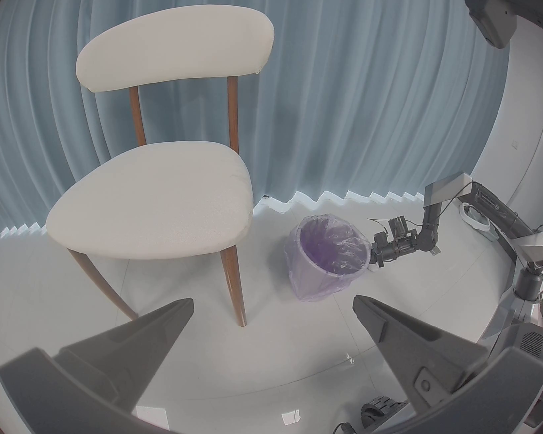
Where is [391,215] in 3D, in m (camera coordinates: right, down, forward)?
(0.804, -0.009, 1.012)

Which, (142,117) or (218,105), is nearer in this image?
(142,117)

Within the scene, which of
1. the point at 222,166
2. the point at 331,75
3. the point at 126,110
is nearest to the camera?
the point at 222,166

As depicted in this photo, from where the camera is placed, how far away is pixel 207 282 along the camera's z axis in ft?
2.133

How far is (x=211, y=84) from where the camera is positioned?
0.485 meters

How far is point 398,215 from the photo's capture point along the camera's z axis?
101.9 centimetres

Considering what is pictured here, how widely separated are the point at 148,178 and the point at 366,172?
43.71 inches

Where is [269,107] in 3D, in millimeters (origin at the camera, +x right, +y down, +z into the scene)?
(-7, -434, 611)

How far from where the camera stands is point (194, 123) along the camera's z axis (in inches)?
22.69

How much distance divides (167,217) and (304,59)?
70.1 cm

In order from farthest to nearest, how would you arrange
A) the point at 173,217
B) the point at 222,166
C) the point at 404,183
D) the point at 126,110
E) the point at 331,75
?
1. the point at 404,183
2. the point at 331,75
3. the point at 126,110
4. the point at 222,166
5. the point at 173,217

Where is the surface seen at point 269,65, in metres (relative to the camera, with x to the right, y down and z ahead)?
(-0.006, -0.554, 0.502)

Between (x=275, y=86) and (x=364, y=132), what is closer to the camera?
(x=275, y=86)

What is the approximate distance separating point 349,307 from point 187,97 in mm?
995

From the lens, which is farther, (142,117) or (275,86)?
(275,86)

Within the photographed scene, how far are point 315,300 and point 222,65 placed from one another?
2.573ft

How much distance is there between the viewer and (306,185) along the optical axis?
38.63 inches

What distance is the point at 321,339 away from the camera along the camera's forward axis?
0.501m

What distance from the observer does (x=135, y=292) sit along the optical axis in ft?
1.857

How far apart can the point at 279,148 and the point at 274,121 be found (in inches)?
5.57

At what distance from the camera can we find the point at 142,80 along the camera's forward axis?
0.309 meters

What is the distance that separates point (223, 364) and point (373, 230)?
96.7 cm

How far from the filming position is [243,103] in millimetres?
603
